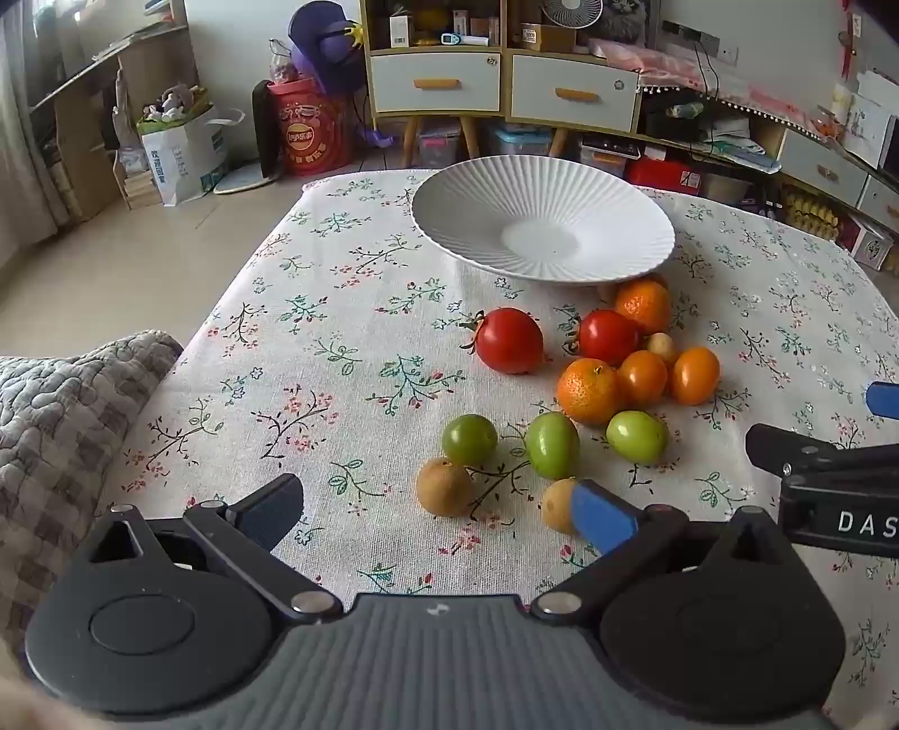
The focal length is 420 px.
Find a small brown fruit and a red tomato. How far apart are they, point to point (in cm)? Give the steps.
Small brown fruit: at (444, 487), depth ≈ 18.1 cm
Red tomato: at (607, 336), depth ≈ 22.7 cm
Difference across the image ≈ 12.0 cm
Depth difference = 22.7 - 18.1 = 4.6 cm
Distance = sqrt(difference across the image^2 + depth difference^2) = sqrt(12.0^2 + 4.6^2) = 12.9 cm
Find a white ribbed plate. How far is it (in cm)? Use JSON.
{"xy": [541, 219], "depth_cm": 34.3}
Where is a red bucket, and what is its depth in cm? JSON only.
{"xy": [310, 117], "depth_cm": 106.7}
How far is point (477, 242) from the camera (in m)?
0.30
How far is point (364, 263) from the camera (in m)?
0.32
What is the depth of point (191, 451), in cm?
21.9
